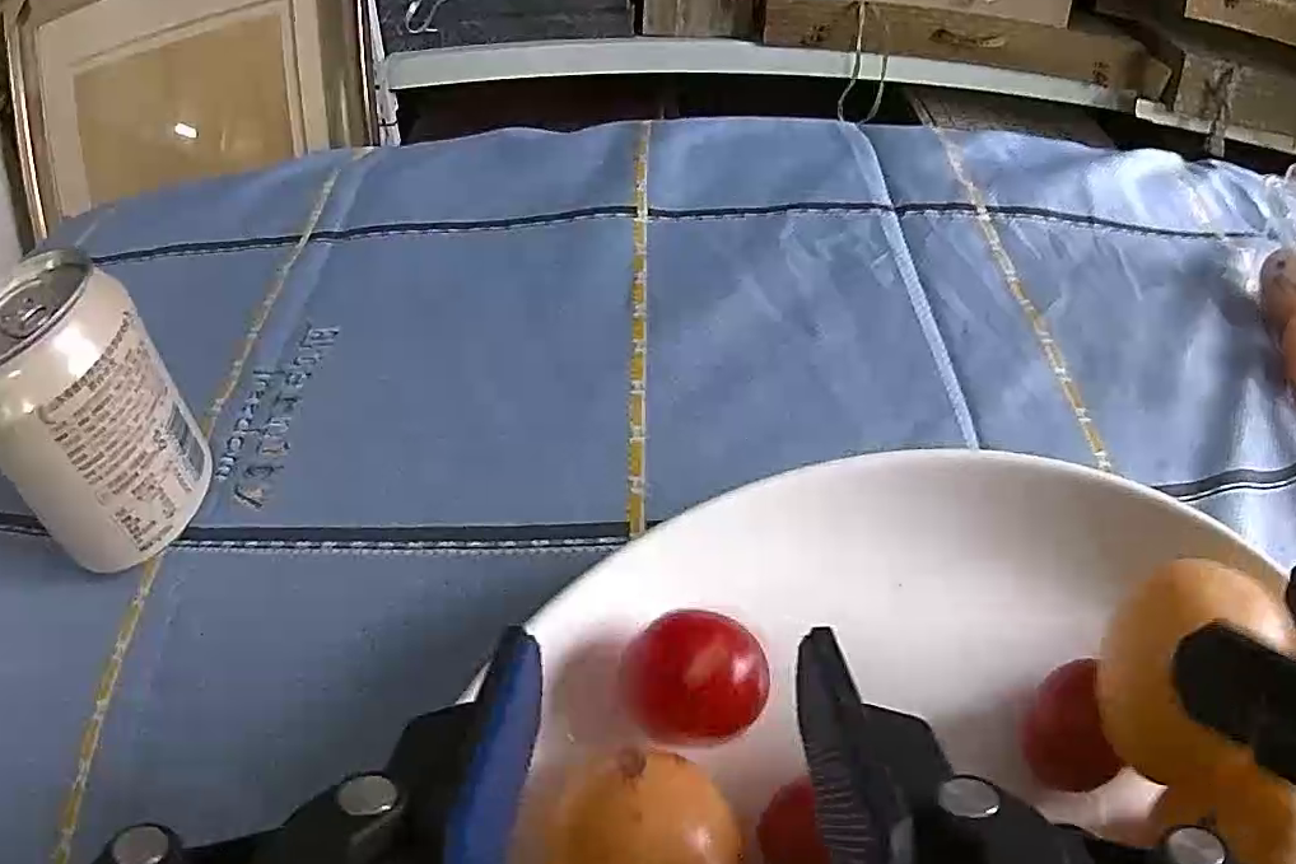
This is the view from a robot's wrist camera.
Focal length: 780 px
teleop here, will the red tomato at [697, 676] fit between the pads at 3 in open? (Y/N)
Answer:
Y
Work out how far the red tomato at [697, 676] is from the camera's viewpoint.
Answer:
Close to 5.9 in.
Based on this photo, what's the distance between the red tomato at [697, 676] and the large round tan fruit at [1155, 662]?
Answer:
Roughly 3.6 in.
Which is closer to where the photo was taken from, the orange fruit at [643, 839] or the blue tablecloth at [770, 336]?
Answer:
The orange fruit.
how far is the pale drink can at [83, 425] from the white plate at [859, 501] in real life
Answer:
The distance is about 8.2 in.
